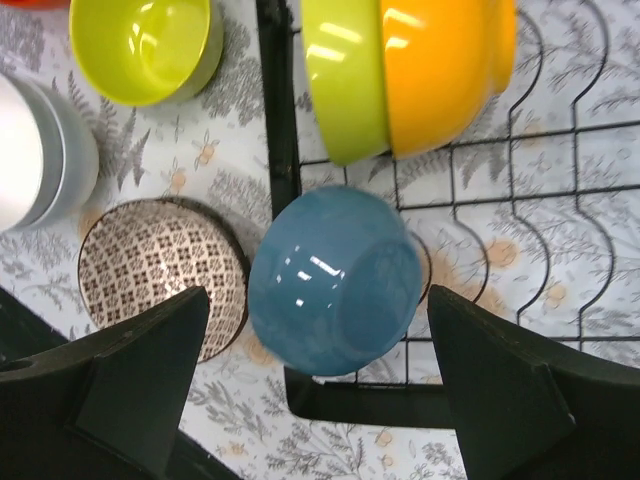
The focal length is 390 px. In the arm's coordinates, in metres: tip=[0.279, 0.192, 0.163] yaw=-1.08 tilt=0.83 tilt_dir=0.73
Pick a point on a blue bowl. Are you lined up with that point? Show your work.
Blue bowl: pixel (336, 275)
Spot straight below the gripper: (342, 276)
Gap right in the image ~ -0.003 m
Gap up in the image ~ 0.001 m
Image right, in the arm's axes = (cos(yaw), sin(yaw)) = (cos(-1.08), sin(-1.08)) = (0.471, -0.882)
Image up, in the arm's axes = (-sin(yaw), cos(yaw)) = (0.882, 0.471)
Move = gap right * image right + gap up * image up = -0.003 * (0.471, -0.882) + 0.001 * (0.882, 0.471) = (-0.001, 0.003) m
Goal = tip + move = (0.279, 0.192) + (-0.001, 0.003) = (0.278, 0.195) m
Length of the move = sqrt((-0.001)**2 + 0.003**2) = 0.003 m
Lined up (within 0.02 m)? 0.003 < 0.02, so yes
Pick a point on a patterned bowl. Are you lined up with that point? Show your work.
Patterned bowl: pixel (150, 249)
Spot straight below the gripper: (342, 276)
Gap right in the image ~ -0.160 m
Gap up in the image ~ 0.005 m
Image right, in the arm's axes = (cos(yaw), sin(yaw)) = (cos(-1.08), sin(-1.08)) = (0.471, -0.882)
Image up, in the arm's axes = (-sin(yaw), cos(yaw)) = (0.882, 0.471)
Move = gap right * image right + gap up * image up = -0.160 * (0.471, -0.882) + 0.005 * (0.882, 0.471) = (-0.071, 0.143) m
Goal = tip + move = (0.279, 0.192) + (-0.071, 0.143) = (0.208, 0.335) m
Length of the move = sqrt((-0.071)**2 + 0.143**2) = 0.160 m
Lined up (within 0.02 m)? 0.160 >= 0.02, so no
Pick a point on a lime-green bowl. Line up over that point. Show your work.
Lime-green bowl: pixel (341, 30)
Spot straight below the gripper: (342, 276)
Gap right in the image ~ 0.003 m
Gap up in the image ~ 0.111 m
Image right, in the arm's axes = (cos(yaw), sin(yaw)) = (cos(-1.08), sin(-1.08)) = (0.471, -0.882)
Image up, in the arm's axes = (-sin(yaw), cos(yaw)) = (0.882, 0.471)
Move = gap right * image right + gap up * image up = 0.003 * (0.471, -0.882) + 0.111 * (0.882, 0.471) = (0.099, 0.050) m
Goal = tip + move = (0.279, 0.192) + (0.099, 0.050) = (0.378, 0.242) m
Length of the move = sqrt(0.099**2 + 0.050**2) = 0.111 m
Lined up already (within 0.02 m)? 0.111 >= 0.02, so no
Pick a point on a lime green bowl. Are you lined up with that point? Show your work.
Lime green bowl: pixel (145, 52)
Spot straight below the gripper: (342, 276)
Gap right in the image ~ -0.178 m
Gap up in the image ~ 0.161 m
Image right, in the arm's axes = (cos(yaw), sin(yaw)) = (cos(-1.08), sin(-1.08)) = (0.471, -0.882)
Image up, in the arm's axes = (-sin(yaw), cos(yaw)) = (0.882, 0.471)
Move = gap right * image right + gap up * image up = -0.178 * (0.471, -0.882) + 0.161 * (0.882, 0.471) = (0.058, 0.233) m
Goal = tip + move = (0.279, 0.192) + (0.058, 0.233) = (0.337, 0.425) m
Length of the move = sqrt(0.058**2 + 0.233**2) = 0.240 m
Lined up (within 0.02 m)? 0.240 >= 0.02, so no
